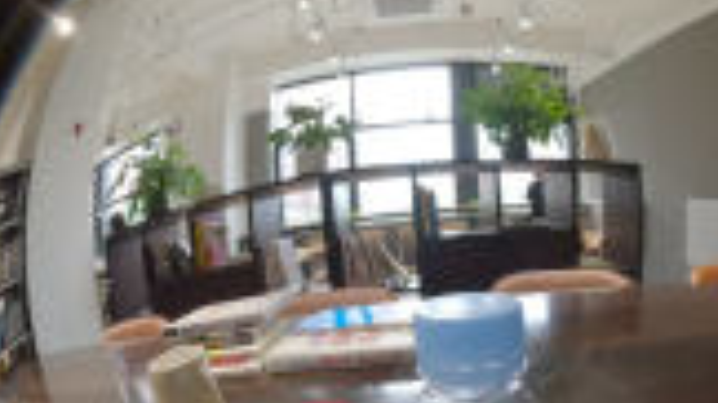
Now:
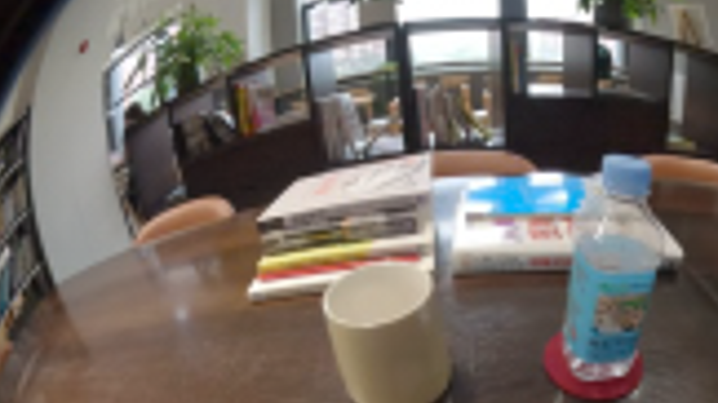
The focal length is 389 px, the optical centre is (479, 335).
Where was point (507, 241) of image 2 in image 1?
[307, 347]
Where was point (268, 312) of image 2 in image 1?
hidden
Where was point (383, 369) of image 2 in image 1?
out of view
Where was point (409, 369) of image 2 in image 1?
out of view
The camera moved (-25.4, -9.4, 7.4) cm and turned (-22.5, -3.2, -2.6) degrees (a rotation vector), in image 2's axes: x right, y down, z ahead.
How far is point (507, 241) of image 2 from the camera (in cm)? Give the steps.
Same point in image 1: (307, 347)
Lens distortion: too large to triangulate
Depth ≈ 44.7 cm
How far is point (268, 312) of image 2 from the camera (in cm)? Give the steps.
Same point in image 1: hidden, so can't triangulate
Depth ≈ 41.2 cm
